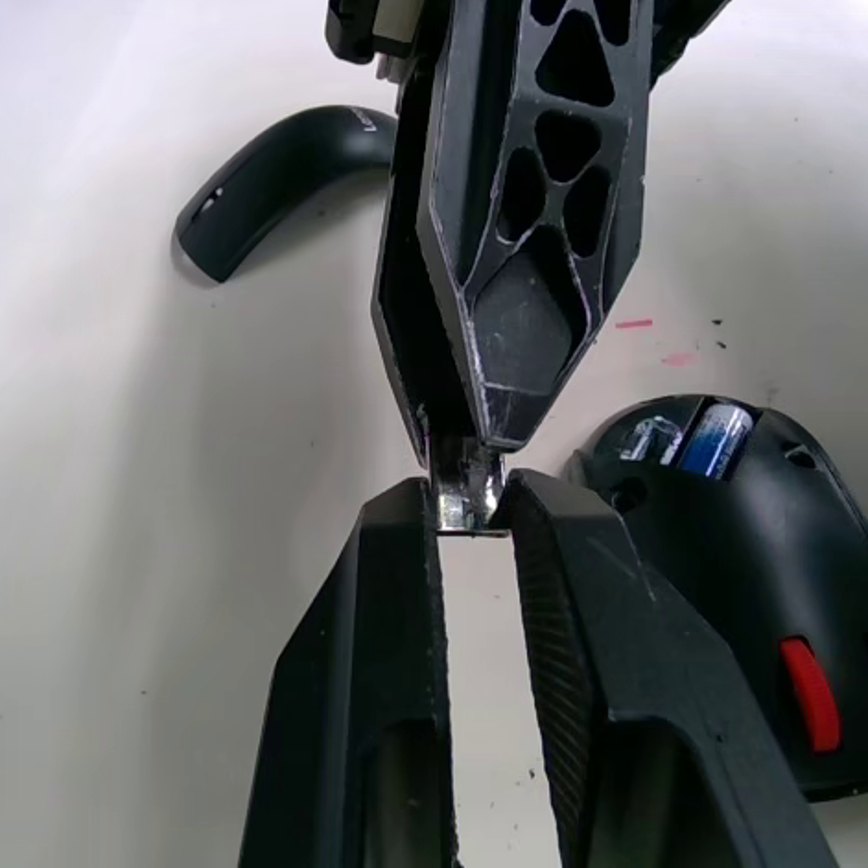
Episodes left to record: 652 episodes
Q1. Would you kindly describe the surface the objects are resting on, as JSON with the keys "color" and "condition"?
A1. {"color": "white", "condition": "slightly marked"}

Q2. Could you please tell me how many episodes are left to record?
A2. There are 652 episodes left to record.

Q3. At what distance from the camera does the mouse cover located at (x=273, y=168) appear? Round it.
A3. 0.29 metres

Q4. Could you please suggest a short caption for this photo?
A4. Two grippers beside an opened computer mouse

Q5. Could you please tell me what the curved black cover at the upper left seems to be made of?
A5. It seems to be made of plastic.

